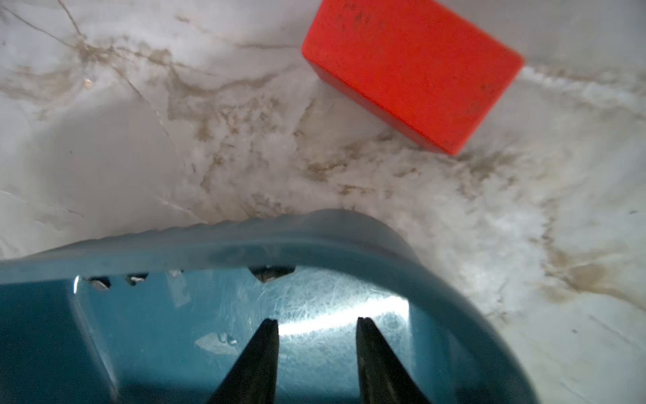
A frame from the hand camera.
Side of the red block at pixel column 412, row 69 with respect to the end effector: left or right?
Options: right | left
right
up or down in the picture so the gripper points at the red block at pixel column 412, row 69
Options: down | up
up
